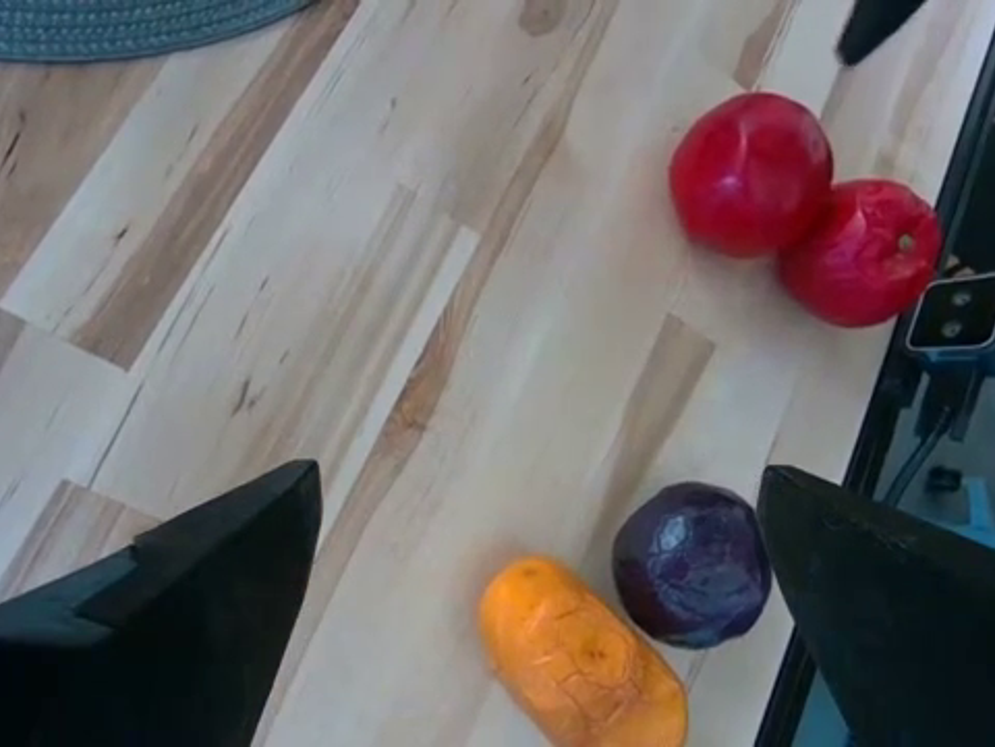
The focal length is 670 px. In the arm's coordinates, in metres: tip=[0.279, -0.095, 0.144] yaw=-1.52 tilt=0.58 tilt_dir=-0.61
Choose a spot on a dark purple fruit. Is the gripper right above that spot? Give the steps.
Dark purple fruit: at (689, 548)
Where the gripper would land: (367, 467)
Gap right in the image ≈ 0.112 m
Gap up in the image ≈ -0.031 m
Image right, in the arm's axes = (cos(yaw), sin(yaw)) = (cos(-1.52), sin(-1.52)) = (0.051, -0.999)
Image up, in the arm's axes = (-sin(yaw), cos(yaw)) = (0.999, 0.051)
Move = gap right * image right + gap up * image up = 0.112 * (0.051, -0.999) + (-0.031) * (0.999, 0.051) = (-0.025, -0.113) m
New position = tip + move = (0.279, -0.095) + (-0.025, -0.113) = (0.254, -0.208) m
Length of the move = sqrt((-0.025)^2 + (-0.113)^2) = 0.116 m
Lined up (within 0.02 m)? 0.116 >= 0.02, so no
